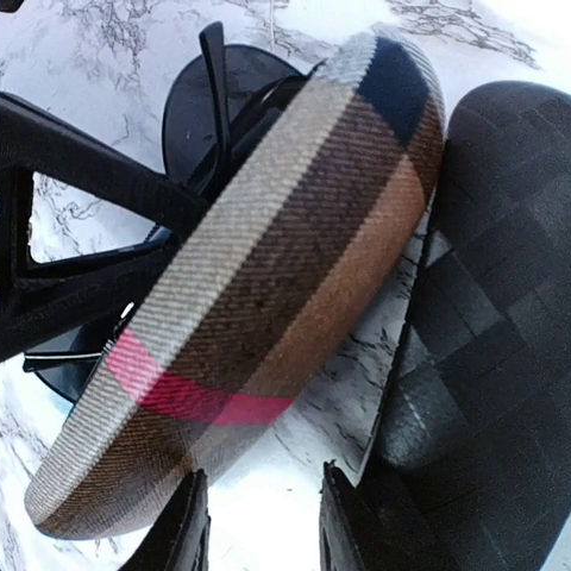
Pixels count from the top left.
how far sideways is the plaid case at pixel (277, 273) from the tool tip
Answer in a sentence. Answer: In the left-right direction, the plaid case is displaced from the claw by 0.2 cm to the right.
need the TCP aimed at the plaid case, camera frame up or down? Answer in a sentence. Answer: For the jaws to point directly at the plaid case, the camera frame direction is up.
